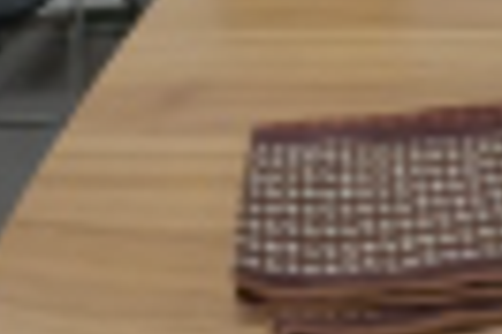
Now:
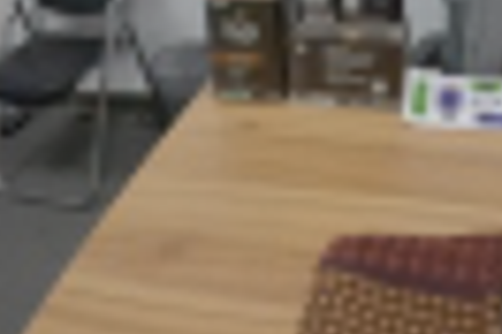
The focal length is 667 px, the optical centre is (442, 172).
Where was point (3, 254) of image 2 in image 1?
out of view
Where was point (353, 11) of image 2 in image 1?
out of view
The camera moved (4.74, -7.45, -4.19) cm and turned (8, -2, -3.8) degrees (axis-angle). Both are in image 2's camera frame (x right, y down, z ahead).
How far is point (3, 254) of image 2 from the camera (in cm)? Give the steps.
Same point in image 1: out of view, so can't triangulate
Estimated depth: about 159.4 cm
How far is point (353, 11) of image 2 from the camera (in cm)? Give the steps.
Same point in image 1: out of view, so can't triangulate
Estimated depth: about 77.2 cm
